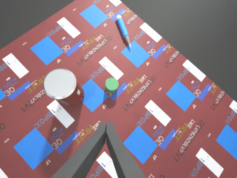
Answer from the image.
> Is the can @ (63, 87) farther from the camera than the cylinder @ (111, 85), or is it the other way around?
The cylinder
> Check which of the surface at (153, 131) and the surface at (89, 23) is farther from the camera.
The surface at (89, 23)
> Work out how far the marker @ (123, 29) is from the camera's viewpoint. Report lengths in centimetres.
43.6 cm
